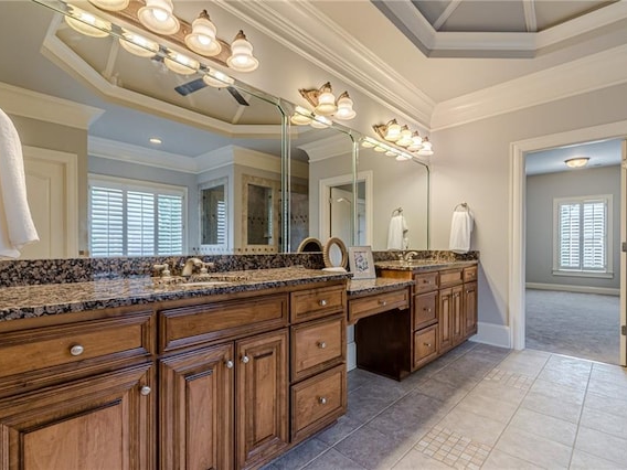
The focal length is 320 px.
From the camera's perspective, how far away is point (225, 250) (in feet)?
6.27

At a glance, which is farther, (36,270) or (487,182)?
(487,182)

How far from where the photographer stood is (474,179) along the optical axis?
3.59 metres

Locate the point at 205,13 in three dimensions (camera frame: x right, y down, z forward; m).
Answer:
(-0.57, -1.16, 1.65)

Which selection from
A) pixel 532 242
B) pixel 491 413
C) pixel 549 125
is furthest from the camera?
pixel 532 242

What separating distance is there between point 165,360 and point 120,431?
0.24m

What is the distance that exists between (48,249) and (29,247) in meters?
0.06

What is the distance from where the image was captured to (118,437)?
100 cm

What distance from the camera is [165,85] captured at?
1658 mm

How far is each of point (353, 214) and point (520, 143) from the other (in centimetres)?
196

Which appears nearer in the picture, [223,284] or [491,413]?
[223,284]

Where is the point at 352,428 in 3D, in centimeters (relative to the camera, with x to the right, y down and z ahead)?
(23, 113, 185)

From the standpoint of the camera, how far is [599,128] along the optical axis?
2875 millimetres

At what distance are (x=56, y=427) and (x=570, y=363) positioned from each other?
3657mm

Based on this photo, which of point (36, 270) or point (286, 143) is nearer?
point (36, 270)

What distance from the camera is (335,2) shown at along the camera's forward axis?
2141 millimetres

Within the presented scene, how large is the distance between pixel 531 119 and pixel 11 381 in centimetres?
416

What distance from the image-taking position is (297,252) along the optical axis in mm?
2328

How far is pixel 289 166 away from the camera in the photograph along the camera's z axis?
7.50 feet

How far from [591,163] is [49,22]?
8252 mm

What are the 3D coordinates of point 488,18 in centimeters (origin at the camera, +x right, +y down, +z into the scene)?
(139, -173, 254)

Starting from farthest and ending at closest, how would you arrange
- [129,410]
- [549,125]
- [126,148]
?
[549,125]
[126,148]
[129,410]

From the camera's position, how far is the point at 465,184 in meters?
3.66
